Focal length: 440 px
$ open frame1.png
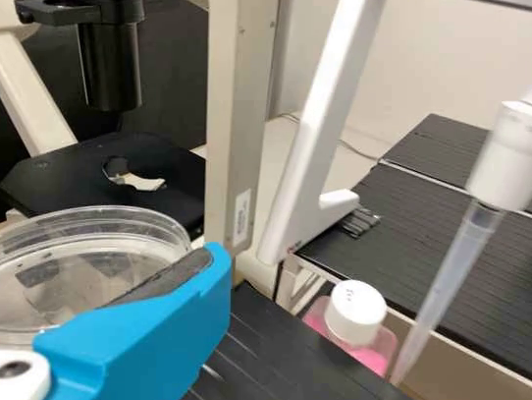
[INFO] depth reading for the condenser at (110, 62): 36cm
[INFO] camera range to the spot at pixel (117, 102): 38cm
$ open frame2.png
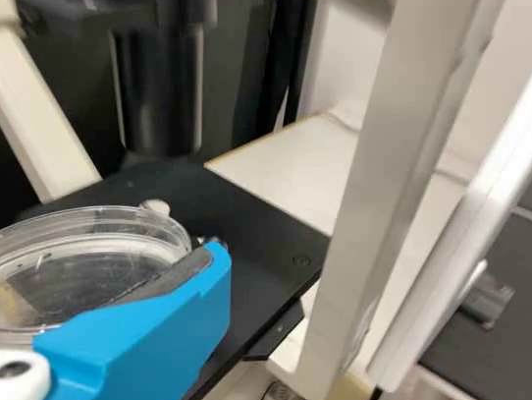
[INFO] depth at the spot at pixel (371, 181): 17cm
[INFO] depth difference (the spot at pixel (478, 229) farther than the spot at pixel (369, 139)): 5cm
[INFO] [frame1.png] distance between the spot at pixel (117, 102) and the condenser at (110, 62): 3cm
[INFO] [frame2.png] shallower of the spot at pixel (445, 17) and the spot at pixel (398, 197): the spot at pixel (445, 17)
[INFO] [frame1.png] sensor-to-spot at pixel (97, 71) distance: 36cm
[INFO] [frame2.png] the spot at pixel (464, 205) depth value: 22cm
